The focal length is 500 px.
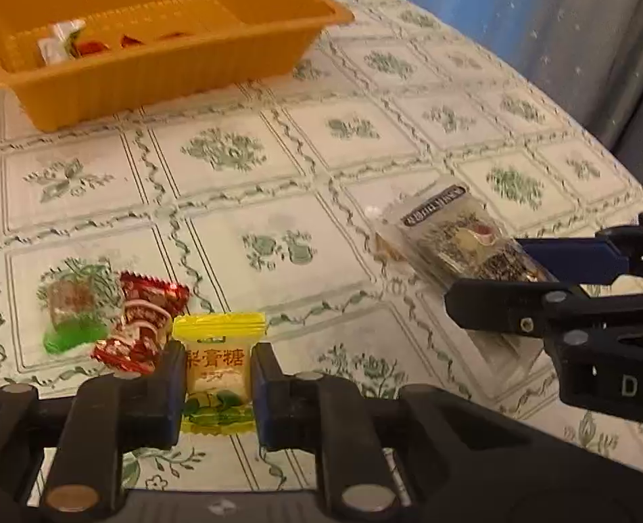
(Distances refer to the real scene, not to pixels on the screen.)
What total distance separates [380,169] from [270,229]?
100mm

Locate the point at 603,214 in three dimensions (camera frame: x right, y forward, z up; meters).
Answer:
(0.236, 0.370, 0.034)

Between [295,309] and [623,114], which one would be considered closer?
[295,309]

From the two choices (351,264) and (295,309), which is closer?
(295,309)

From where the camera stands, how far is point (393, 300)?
0.878 feet

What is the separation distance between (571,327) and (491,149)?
0.283 metres

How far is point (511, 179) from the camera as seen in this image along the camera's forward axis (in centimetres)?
36.8

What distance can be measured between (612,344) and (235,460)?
0.487 feet

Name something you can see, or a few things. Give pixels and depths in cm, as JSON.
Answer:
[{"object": "yellow candy", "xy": [218, 358], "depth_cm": 14.5}, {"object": "red candy", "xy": [143, 321], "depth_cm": 20.7}, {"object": "green-wrapped candy", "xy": [72, 311], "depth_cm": 20.2}]

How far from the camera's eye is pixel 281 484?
194 millimetres

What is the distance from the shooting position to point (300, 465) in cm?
20.1

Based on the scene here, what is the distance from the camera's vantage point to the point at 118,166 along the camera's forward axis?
0.948 feet

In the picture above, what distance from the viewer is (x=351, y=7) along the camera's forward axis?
1.737 feet

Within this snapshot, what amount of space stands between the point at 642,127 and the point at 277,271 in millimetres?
1322

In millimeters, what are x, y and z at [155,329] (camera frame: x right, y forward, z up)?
(-71, 209, -30)

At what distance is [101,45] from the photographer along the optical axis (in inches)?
12.55

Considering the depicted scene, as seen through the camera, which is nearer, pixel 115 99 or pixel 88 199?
pixel 88 199

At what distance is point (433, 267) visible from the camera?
0.644ft
